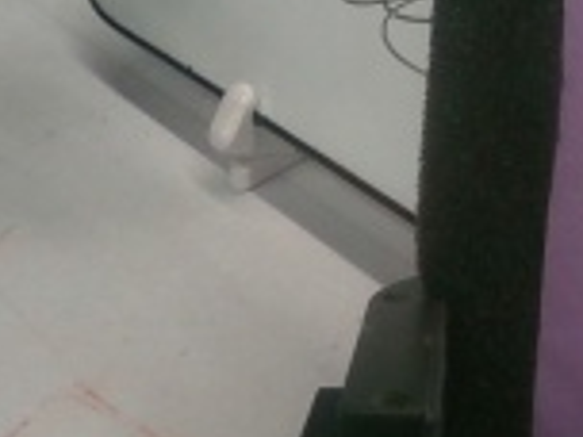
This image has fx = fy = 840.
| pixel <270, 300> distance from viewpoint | 25.4cm. |
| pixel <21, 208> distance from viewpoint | 30.6cm. |
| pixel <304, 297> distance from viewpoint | 25.2cm. |
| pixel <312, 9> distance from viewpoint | 26.5cm. |
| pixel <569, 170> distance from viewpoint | 9.0cm. |
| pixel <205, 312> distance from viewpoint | 25.5cm. |
